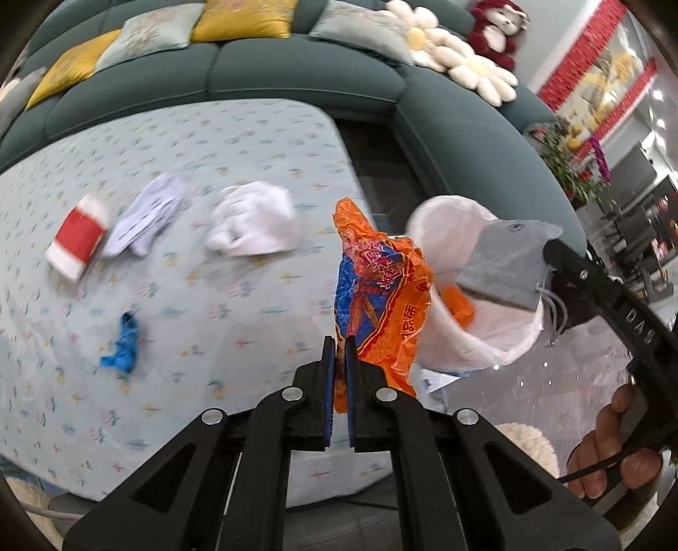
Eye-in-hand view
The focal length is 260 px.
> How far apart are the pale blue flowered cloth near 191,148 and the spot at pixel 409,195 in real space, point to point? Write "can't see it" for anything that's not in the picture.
The distance separating the pale blue flowered cloth near 191,148 and the spot at pixel 409,195 is roughly 907 millimetres.
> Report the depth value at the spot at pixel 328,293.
The camera is separated from the spot at pixel 328,293 by 259 millimetres.
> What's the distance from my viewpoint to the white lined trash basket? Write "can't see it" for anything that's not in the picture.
From where the picture was taken, the white lined trash basket is about 420 millimetres away.
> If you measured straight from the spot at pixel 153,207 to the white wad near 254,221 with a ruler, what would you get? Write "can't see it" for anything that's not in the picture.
The 3D distance between the spot at pixel 153,207 and the white wad near 254,221 comes to 124 millimetres.
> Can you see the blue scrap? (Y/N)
Y
